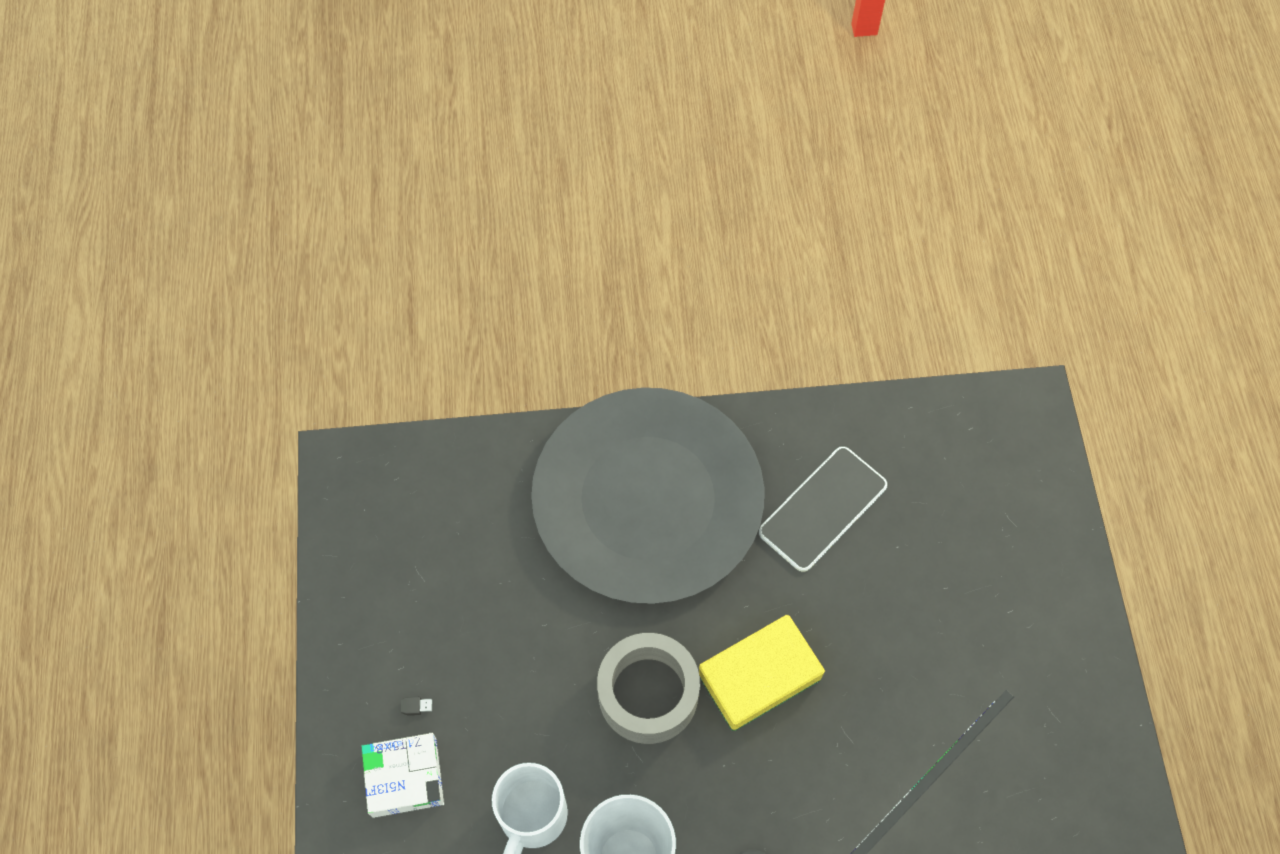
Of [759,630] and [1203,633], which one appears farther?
[1203,633]

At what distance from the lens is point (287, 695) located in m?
2.283

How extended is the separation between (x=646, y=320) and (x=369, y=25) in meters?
0.889

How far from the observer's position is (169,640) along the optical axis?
232.2 cm

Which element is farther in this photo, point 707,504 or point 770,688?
point 707,504

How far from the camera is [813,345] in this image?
2552 mm

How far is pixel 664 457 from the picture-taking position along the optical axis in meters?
1.615

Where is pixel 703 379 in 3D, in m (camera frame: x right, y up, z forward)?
(0.114, 0.085, 2.524)

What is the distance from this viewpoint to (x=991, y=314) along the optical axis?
8.461ft

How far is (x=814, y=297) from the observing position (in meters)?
2.595

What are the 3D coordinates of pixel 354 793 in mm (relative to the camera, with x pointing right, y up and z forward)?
(-296, -380, 1460)

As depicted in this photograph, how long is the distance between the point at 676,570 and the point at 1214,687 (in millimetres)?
1187

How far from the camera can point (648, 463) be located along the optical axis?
161.2cm

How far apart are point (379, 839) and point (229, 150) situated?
5.574ft

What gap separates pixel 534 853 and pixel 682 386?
1211 mm

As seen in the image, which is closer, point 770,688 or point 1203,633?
point 770,688

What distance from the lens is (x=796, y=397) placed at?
1652 millimetres
